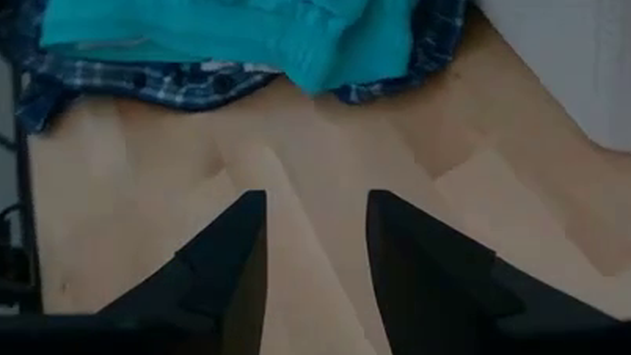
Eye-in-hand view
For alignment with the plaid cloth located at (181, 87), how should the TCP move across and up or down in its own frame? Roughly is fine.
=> left 4in and down 3in
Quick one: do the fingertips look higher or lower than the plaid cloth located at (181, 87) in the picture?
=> lower
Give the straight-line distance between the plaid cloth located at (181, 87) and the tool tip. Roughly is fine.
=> 15in
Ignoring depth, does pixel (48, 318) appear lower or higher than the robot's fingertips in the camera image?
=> lower
